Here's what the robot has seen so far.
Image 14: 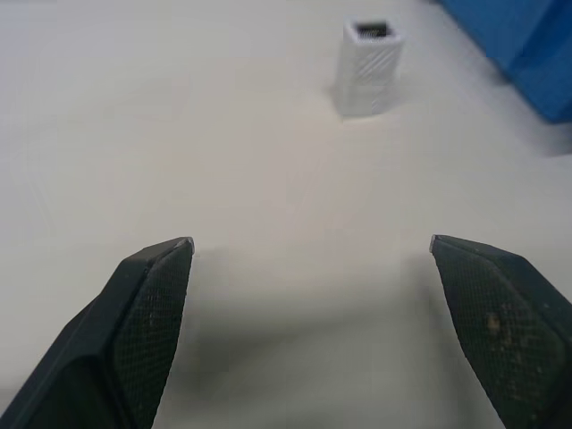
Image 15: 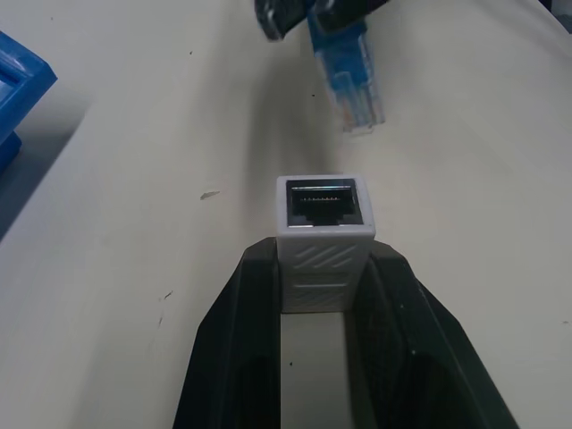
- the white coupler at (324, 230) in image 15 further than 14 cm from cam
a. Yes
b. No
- b. No
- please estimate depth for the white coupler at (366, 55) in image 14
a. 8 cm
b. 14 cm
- b. 14 cm
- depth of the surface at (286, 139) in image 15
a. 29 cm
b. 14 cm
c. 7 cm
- b. 14 cm
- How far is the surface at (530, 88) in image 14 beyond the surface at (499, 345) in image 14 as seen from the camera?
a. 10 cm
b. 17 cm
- a. 10 cm
